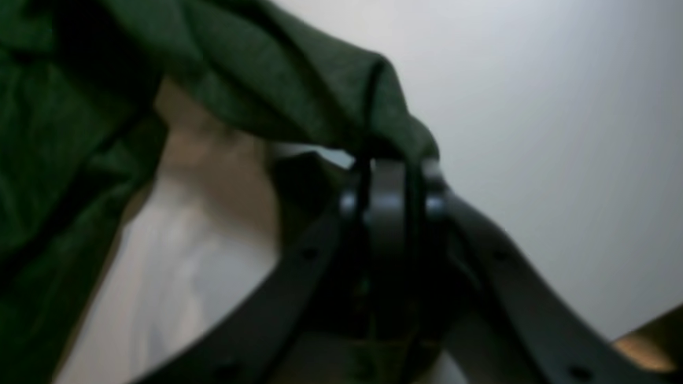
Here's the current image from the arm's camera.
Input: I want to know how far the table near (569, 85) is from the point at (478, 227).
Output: Close to 4.8in.
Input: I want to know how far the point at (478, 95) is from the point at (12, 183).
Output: Close to 8.4in.
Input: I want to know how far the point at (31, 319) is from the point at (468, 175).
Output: Close to 8.3in.
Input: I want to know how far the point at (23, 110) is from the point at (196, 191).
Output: Close to 3.2in.
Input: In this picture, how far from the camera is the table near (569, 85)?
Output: It's about 6.9in away.
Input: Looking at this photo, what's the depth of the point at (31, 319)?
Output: Somewhere near 8.5in.
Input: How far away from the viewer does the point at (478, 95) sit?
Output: It's 7.4in away.
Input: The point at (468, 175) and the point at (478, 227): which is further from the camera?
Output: The point at (468, 175) lies farther out.
